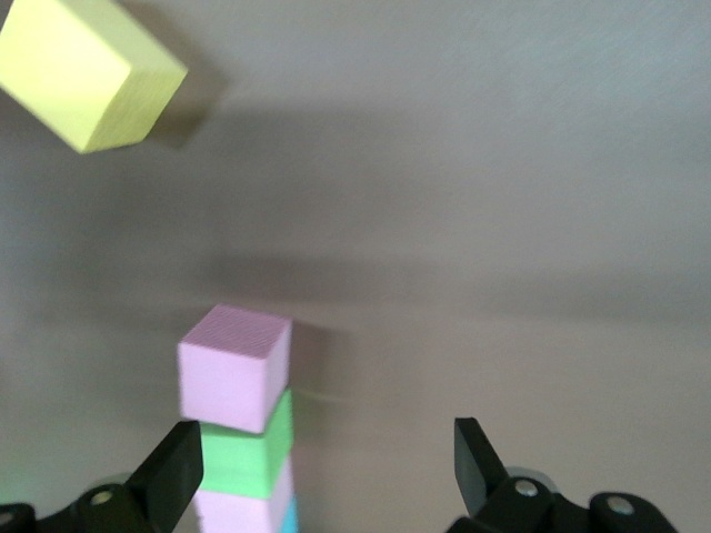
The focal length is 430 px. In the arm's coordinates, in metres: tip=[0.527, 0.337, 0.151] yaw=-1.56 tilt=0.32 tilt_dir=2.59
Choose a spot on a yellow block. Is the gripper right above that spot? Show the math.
Yellow block: pixel (80, 63)
Where the gripper would land: (378, 271)
Gap right in the picture ~ -0.147 m
Gap up in the picture ~ 0.134 m
Picture right, in the arm's axes = (cos(yaw), sin(yaw)) = (cos(-1.56), sin(-1.56)) = (0.011, -1.000)
Picture up, in the arm's axes = (-sin(yaw), cos(yaw)) = (1.000, 0.011)
Move = gap right * picture right + gap up * picture up = -0.147 * (0.011, -1.000) + 0.134 * (1.000, 0.011) = (0.132, 0.148) m
Goal = tip + move = (0.527, 0.337) + (0.132, 0.148) = (0.659, 0.485) m
Distance to move = sqrt(0.132**2 + 0.148**2) = 0.198 m
Lined up (within 0.02 m)? 0.198 >= 0.02, so no
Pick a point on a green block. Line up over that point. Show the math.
Green block: pixel (242, 461)
Where the gripper would land: (378, 271)
Gap right in the picture ~ -0.085 m
Gap up in the picture ~ -0.119 m
Picture right, in the arm's axes = (cos(yaw), sin(yaw)) = (cos(-1.56), sin(-1.56)) = (0.011, -1.000)
Picture up, in the arm's axes = (-sin(yaw), cos(yaw)) = (1.000, 0.011)
Move = gap right * picture right + gap up * picture up = -0.085 * (0.011, -1.000) + (-0.119) * (1.000, 0.011) = (-0.120, 0.084) m
Goal = tip + move = (0.527, 0.337) + (-0.120, 0.084) = (0.407, 0.421) m
Distance to move = sqrt((-0.120)**2 + 0.084**2) = 0.146 m
Lined up to begin with (within 0.02 m)? 0.146 >= 0.02, so no
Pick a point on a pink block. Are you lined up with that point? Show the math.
Pink block: pixel (233, 358)
Where the gripper would land: (378, 271)
Gap right in the picture ~ -0.085 m
Gap up in the picture ~ -0.039 m
Picture right, in the arm's axes = (cos(yaw), sin(yaw)) = (cos(-1.56), sin(-1.56)) = (0.011, -1.000)
Picture up, in the arm's axes = (-sin(yaw), cos(yaw)) = (1.000, 0.011)
Move = gap right * picture right + gap up * picture up = -0.085 * (0.011, -1.000) + (-0.039) * (1.000, 0.011) = (-0.040, 0.085) m
Goal = tip + move = (0.527, 0.337) + (-0.040, 0.085) = (0.487, 0.422) m
Distance to move = sqrt((-0.040)**2 + 0.085**2) = 0.094 m
Lined up (within 0.02 m)? 0.094 >= 0.02, so no
